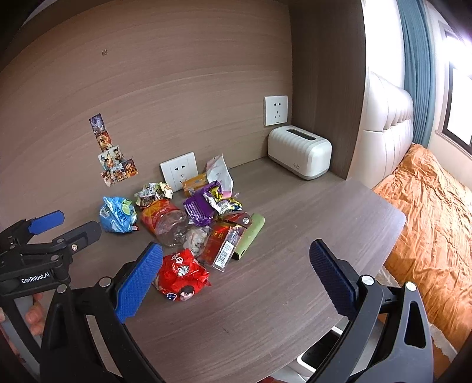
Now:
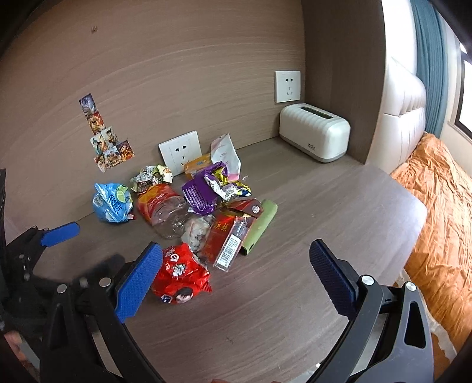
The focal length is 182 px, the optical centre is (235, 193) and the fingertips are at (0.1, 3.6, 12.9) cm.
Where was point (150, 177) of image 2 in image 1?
[153, 193]
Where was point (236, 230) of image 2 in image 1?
[230, 237]
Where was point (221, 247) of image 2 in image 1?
[218, 251]
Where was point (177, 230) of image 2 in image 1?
[179, 240]
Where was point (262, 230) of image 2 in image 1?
[251, 239]
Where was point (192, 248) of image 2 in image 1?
[193, 253]
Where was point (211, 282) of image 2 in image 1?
[210, 281]
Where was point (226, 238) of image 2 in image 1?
[222, 244]
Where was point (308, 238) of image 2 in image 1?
[291, 246]
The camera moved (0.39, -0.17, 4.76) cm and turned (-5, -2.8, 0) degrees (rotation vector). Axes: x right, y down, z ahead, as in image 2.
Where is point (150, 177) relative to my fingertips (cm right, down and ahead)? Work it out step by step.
Match in image 1: (153, 193)
Lens distortion: small
With the camera's turn undone = (153, 193) rotated by (5, 2.8, 0) degrees = (163, 177)
Parallax in x = 163 - 150 = 13 px
Pixels from centre = 163 - 235 = -72 px
Depth = (focal length * move right - pixels from centre * move ahead) / parallax = (182 * 0.39 - (-72) * 4.76) / 13 = (70.98 - (-342.72)) / 13 = 413.7 / 13 = 31.8 cm
Right of the camera: about -16.0 cm
Down from the camera: about -3.1 cm
From the fingertips = (right, down, depth) - fingertips = (-16.0, -3.1, 31.8) - (0.1, 3.6, 12.9) = (-16.1, -6.7, 18.9) cm
Is that point where the fingertips would close? no
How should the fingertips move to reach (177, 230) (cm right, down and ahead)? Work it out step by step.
Match in image 1: (179, 240)
Lens distortion: too large to triangulate
Estimated depth: about 26.5 cm
Right of the camera: about -8.8 cm
Down from the camera: about 5.7 cm
From the fingertips = (right, down, depth) - fingertips = (-8.8, 5.7, 26.5) - (0.1, 3.6, 12.9) = (-8.9, 2.1, 13.6) cm
Is that point where the fingertips would close? no
